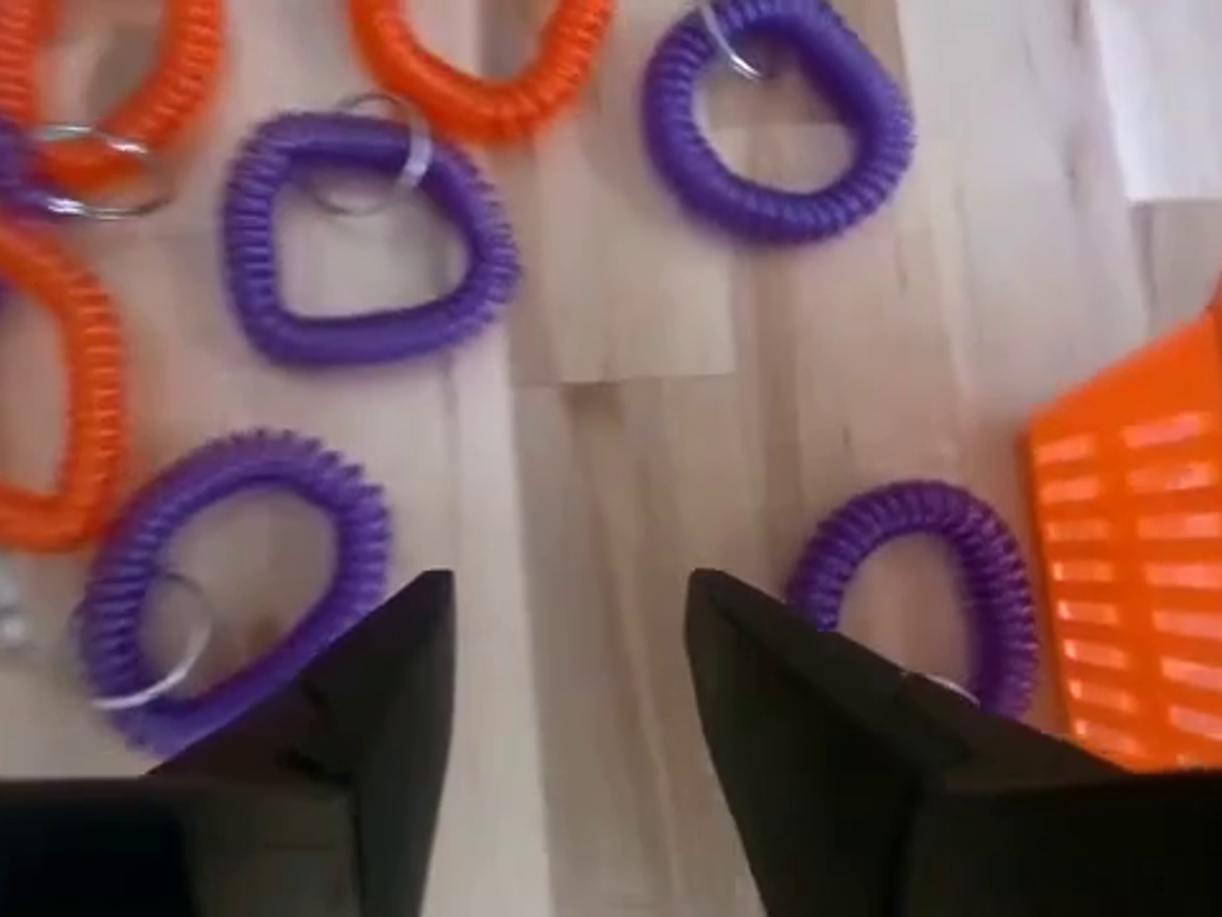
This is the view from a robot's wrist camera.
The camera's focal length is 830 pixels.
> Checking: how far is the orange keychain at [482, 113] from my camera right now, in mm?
I'd say 152 millimeters.
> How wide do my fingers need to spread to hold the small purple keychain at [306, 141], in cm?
About 4.9 centimeters, judging by the image.
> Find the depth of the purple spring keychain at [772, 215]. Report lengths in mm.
It's 155 millimeters away.
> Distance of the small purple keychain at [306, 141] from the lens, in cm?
Its depth is about 14.7 centimeters.
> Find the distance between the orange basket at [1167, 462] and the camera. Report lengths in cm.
Approximately 12.0 centimeters.
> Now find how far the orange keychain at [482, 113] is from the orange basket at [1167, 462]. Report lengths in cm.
12.4 centimeters or so.
